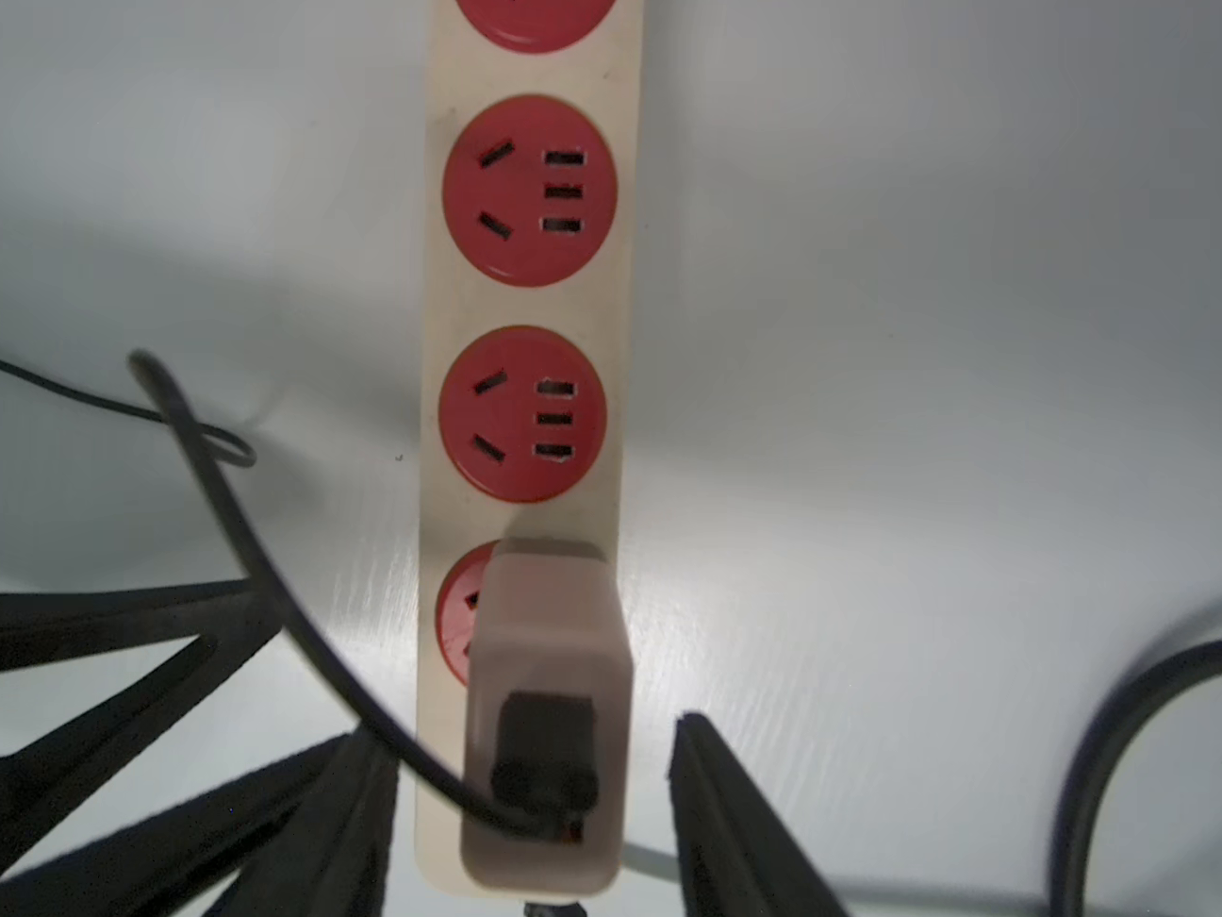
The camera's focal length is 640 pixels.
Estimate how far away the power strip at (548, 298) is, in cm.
14.0
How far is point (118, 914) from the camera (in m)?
0.082
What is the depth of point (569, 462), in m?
0.140
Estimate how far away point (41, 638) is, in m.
0.119
